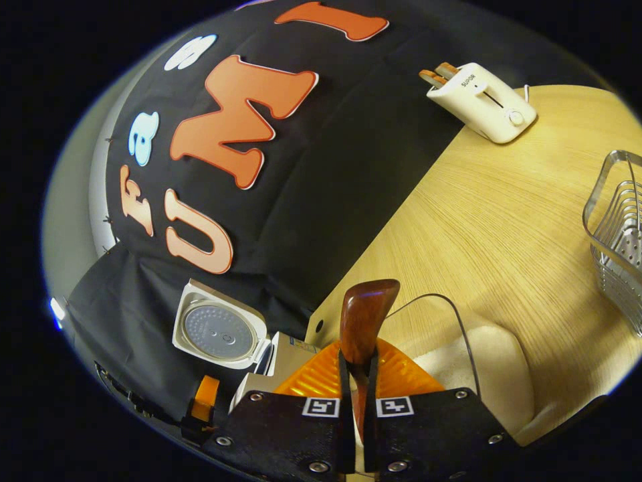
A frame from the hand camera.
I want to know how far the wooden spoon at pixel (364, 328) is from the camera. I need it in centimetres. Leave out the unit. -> 9.4
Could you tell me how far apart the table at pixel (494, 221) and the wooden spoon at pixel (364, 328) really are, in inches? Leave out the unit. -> 11.0
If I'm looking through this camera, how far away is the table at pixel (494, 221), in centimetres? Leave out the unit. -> 23.3
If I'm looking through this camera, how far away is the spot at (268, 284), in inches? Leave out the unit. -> 30.0
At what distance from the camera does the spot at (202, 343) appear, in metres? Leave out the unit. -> 0.443
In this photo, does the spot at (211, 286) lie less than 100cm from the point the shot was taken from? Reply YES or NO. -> YES
